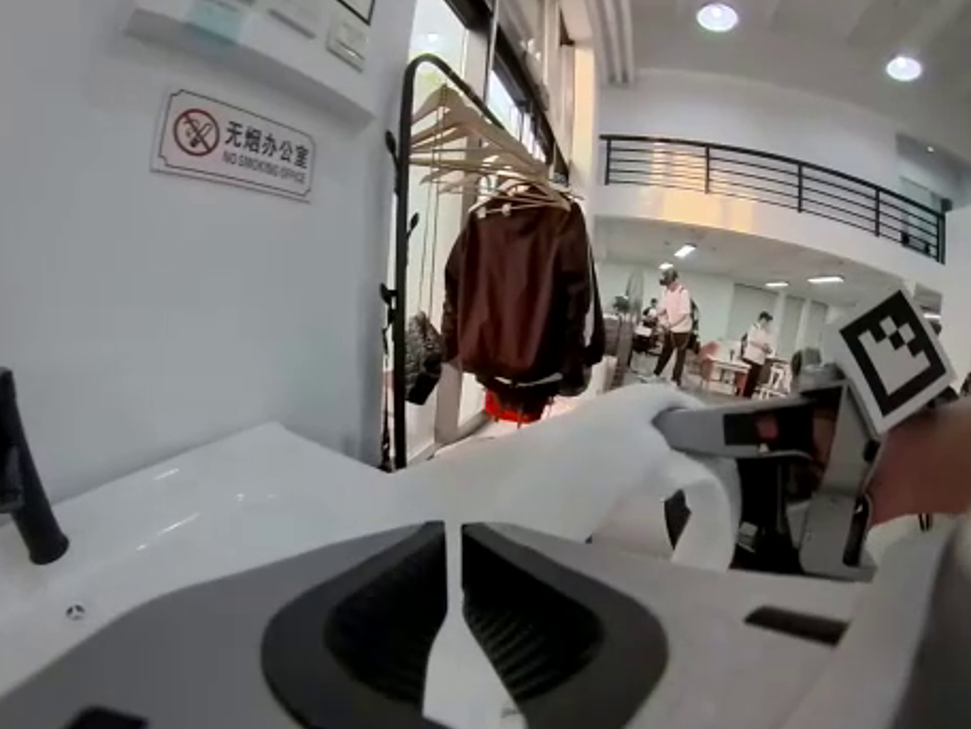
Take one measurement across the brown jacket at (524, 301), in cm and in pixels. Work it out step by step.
Physical size ≈ 63.9 cm
Opposite edges: (520, 382), (529, 210)
Apparent size = √((529 − 520)² + (382 − 210)²) = 172 px
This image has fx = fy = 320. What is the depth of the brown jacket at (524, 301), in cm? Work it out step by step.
Depth = focal length × physical size ÷ apparent size = 320 × 63.9 ÷ 172 = 118.9 cm
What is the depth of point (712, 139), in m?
3.239
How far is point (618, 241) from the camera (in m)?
4.542
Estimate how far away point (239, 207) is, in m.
0.379
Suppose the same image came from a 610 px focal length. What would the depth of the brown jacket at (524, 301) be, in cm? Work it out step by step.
Depth = focal length × physical size ÷ apparent size = 610 × 63.9 ÷ 172 = 226.6 cm
